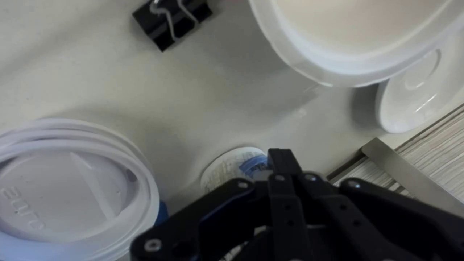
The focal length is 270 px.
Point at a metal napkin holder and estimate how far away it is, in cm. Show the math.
Position in the image: (413, 177)
Edges: (406, 190), (421, 171)
Size in the image = sqrt((421 - 406)**2 + (190 - 171)**2) = 24 px
Physical size ~ 2.2 cm
Depth = focal length * physical size / size in the image = 270 * 2.2 / 24 = 24.8 cm
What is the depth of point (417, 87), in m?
0.240
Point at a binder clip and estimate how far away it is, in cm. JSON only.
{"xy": [172, 21], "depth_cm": 11.8}
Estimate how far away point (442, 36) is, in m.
0.126
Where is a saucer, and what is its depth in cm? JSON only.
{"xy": [416, 92], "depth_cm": 24.3}
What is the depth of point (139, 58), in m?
0.135
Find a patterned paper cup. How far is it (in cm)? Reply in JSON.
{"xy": [224, 169], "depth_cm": 19.6}
